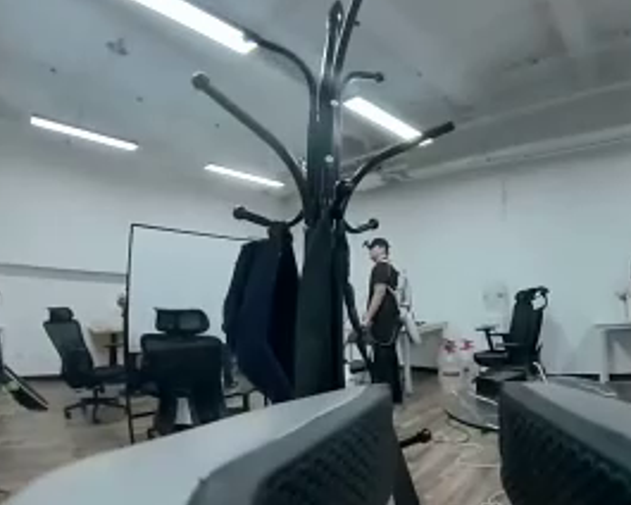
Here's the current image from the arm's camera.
The spot at pixel 482,444 is at a depth of 2.44 metres.
Looking through the camera, the spot at pixel 148,189 is about 5.22 metres away.
From where the picture was taken, the spot at pixel 448,220 is about 4.71 metres away.
Looking at the spot at pixel 591,91 and the spot at pixel 482,101, the camera sits closer to the spot at pixel 591,91.
